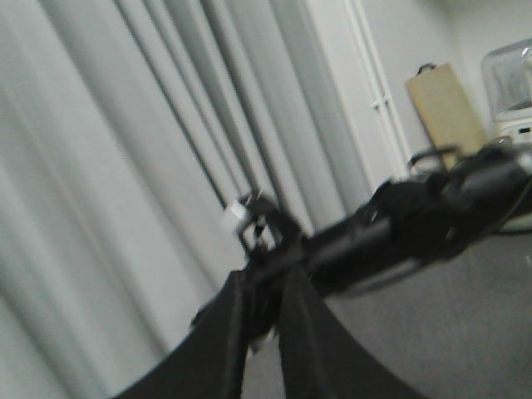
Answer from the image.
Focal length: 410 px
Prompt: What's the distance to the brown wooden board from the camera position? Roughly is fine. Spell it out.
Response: one hundred twenty-three centimetres

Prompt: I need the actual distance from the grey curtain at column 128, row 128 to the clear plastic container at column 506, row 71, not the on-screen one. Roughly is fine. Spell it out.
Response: one hundred seven centimetres

